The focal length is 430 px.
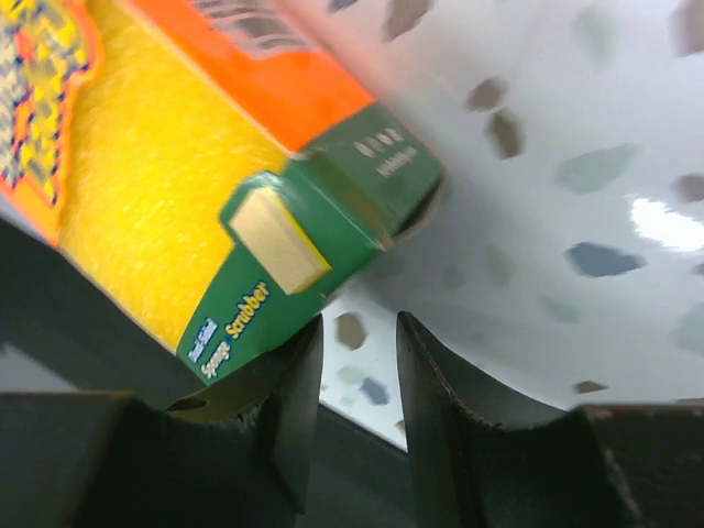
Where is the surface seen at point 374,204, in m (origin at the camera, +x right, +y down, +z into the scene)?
(0.003, -0.015, 0.096)

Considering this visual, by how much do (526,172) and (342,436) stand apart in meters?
0.151

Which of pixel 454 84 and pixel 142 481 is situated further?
pixel 454 84

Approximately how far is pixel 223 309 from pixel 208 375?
2.4 cm

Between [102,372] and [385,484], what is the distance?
0.188 metres

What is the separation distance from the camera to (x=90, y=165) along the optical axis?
0.117 meters

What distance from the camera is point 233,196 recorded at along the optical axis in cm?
10.1

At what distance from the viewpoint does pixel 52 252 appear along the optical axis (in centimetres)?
23.8

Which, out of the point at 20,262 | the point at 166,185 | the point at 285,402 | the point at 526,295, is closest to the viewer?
the point at 285,402

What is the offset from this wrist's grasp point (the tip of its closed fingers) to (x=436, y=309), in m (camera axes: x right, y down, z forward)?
(0.029, -0.003, 0.012)

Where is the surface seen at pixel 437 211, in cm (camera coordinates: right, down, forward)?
(2.5, -2.0, 14.3)

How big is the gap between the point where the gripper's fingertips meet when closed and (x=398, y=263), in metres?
0.027

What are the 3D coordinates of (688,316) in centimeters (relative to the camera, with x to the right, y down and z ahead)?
(9.8, 1.4, 12.8)

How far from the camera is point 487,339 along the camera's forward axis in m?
0.158

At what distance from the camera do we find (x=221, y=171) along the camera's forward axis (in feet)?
0.331

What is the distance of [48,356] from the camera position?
0.288 metres

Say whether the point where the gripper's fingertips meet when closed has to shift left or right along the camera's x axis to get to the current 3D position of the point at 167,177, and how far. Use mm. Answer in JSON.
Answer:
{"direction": "left", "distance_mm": 47}

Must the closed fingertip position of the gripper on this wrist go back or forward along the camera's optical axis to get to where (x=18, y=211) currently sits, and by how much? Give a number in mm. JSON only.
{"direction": "forward", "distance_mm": 85}

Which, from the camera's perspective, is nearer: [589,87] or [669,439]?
[669,439]

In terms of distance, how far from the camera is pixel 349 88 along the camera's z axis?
0.384ft

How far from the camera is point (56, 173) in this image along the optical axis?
0.123 m

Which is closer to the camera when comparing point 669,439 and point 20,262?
point 669,439

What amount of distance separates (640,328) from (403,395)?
78mm

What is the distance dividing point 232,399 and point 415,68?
0.340 ft

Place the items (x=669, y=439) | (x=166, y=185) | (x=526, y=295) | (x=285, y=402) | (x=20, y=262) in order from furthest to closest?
(x=20, y=262) → (x=526, y=295) → (x=166, y=185) → (x=285, y=402) → (x=669, y=439)

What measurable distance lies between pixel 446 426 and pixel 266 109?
0.074 m

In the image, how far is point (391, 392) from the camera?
18.9 cm
